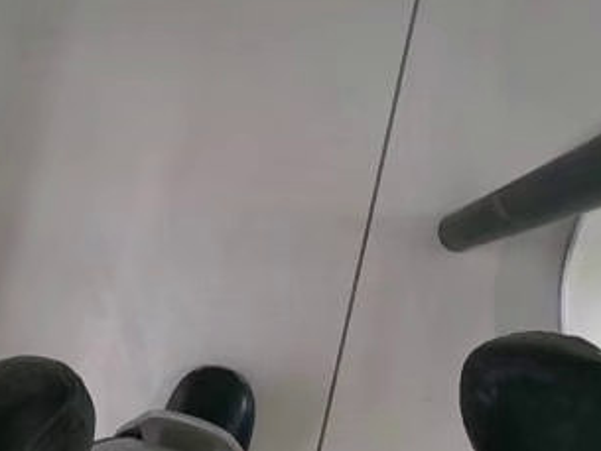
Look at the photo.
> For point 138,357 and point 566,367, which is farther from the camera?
point 138,357
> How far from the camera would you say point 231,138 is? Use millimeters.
621
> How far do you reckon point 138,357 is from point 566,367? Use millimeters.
539
